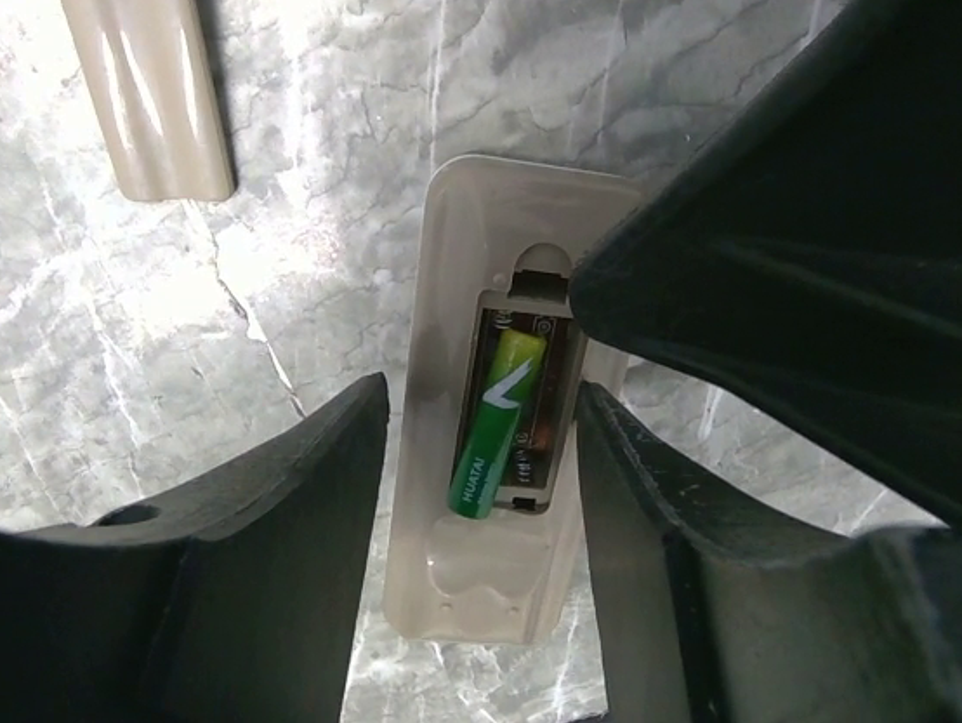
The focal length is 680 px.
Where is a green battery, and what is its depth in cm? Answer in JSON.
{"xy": [518, 360], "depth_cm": 14.5}
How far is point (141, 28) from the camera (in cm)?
12.6
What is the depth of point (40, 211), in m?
0.146
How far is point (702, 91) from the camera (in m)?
0.144
